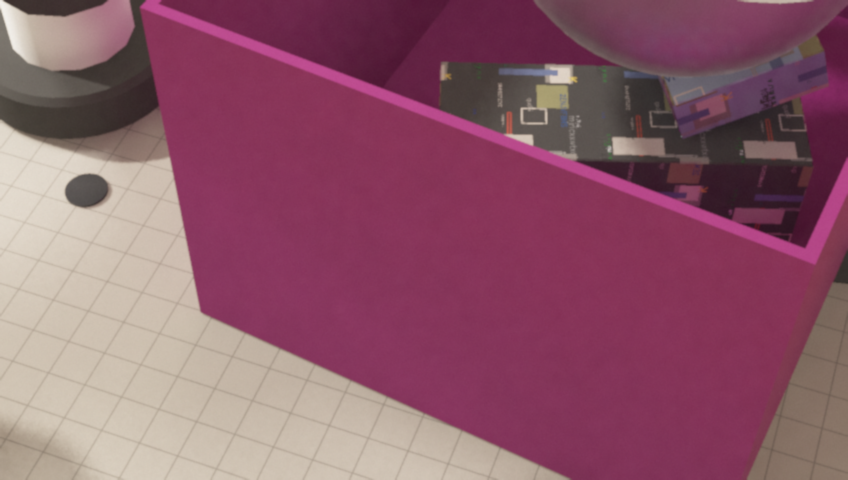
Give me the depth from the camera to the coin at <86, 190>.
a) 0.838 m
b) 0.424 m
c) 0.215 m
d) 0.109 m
a
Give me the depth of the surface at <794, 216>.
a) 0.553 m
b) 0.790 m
b
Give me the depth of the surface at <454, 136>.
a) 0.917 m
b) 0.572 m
b
